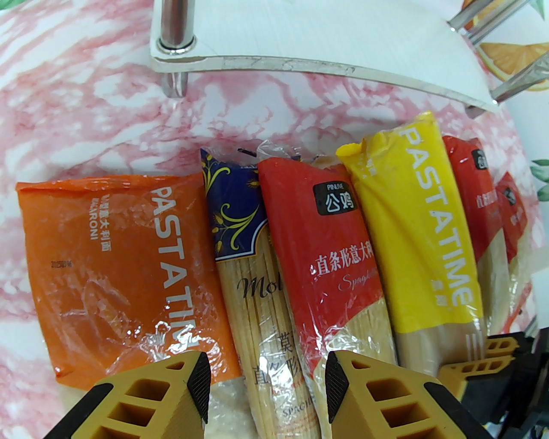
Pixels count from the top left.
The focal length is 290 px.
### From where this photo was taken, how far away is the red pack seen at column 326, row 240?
about 17.3 centimeters

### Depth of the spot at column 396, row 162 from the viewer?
about 19.7 centimeters

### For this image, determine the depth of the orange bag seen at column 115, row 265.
about 15.3 centimeters

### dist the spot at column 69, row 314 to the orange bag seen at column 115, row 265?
about 4.7 centimeters

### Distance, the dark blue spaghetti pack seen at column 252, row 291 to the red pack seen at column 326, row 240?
about 5.4 centimeters

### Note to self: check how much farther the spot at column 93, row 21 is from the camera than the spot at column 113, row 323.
about 8.2 centimeters

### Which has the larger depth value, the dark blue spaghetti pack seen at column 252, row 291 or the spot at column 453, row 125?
the spot at column 453, row 125

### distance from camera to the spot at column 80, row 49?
about 21.8 centimeters

